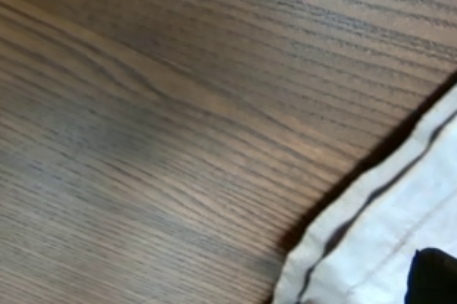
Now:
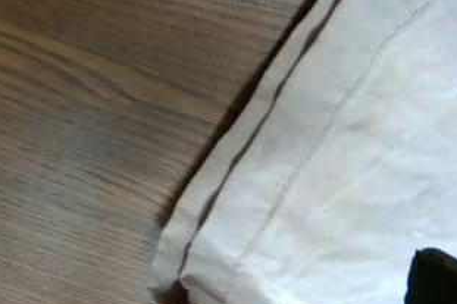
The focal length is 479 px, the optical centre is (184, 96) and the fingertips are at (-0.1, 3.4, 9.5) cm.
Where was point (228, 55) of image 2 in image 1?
[259, 56]
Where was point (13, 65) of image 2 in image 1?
[41, 51]
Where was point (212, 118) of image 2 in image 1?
[236, 117]
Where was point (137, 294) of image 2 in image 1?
[145, 288]
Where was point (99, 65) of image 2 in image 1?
[128, 57]
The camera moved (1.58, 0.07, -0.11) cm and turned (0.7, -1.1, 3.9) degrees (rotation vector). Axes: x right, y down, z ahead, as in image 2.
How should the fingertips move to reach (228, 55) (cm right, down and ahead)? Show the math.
Same point in image 1: (259, 56)
Lens distortion: small
Without the rotation = (259, 56) rotated by (-0.7, 1.1, -3.9) degrees = (266, 56)
Disparity in x = 266 − 228 = 38 px
Pixels from centre = 266 − 184 = 82 px
Depth = (focal length × move right − pixels from centre × move ahead) ÷ disparity = (479 × 1.58 − 82 × (-0.11)) ÷ 38 = (756.82 − (-9.02)) ÷ 38 = 765.84 ÷ 38 = 20.2 cm
Right of the camera = (x − centre x) × depth ÷ focal length = (228 − 184) × 20.2 ÷ 479 = 1.9 cm
Down from the camera = (y − centre y) × depth ÷ focal length = (55 − 96) × 20.2 ÷ 479 = -1.7 cm
From the fingertips = (right, down, depth) − fingertips = (1.9, -1.7, 20.2) − (-0.1, 3.4, 9.5) = (2.0, -5.1, 10.7) cm
Would closing now pinch that exact spot? no
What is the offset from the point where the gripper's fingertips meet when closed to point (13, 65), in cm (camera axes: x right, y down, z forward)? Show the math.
Same point in image 1: (41, 51)
Lens distortion: small
Without the rotation = (41, 51) rotated by (-0.7, 1.1, -3.9) degrees = (49, 67)
Disparity in x = 49 − 13 = 36 px
Pixels from centre = 49 − 184 = -135 px
Depth = (focal length × move right − pixels from centre × move ahead) ÷ disparity = (479 × 1.58 − (-135) × (-0.11)) ÷ 36 = (756.82 − 14.85) ÷ 36 = 741.97 ÷ 36 = 20.6 cm
Right of the camera = (x − centre x) × depth ÷ focal length = (13 − 184) × 20.6 ÷ 479 = -7.4 cm
Down from the camera = (y − centre y) × depth ÷ focal length = (65 − 96) × 20.6 ÷ 479 = -1.3 cm
From the fingertips = (right, down, depth) − fingertips = (-7.4, -1.3, 20.6) − (-0.1, 3.4, 9.5) = (-7.3, -4.7, 11.1) cm
Would closing now pinch that exact spot? no
